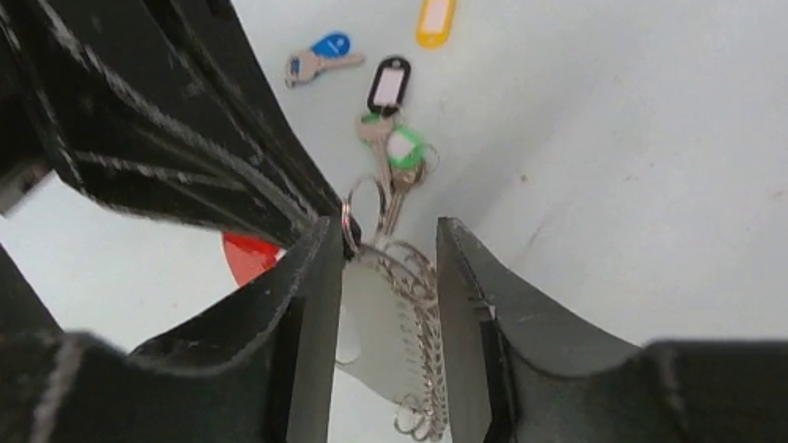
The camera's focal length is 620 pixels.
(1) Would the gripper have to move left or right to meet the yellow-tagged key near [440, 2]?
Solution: right
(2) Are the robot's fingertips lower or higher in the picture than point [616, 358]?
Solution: higher
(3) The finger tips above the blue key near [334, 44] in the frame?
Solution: no
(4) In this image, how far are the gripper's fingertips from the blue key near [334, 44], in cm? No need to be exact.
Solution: 29
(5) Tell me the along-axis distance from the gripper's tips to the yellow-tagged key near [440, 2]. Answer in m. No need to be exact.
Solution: 0.27
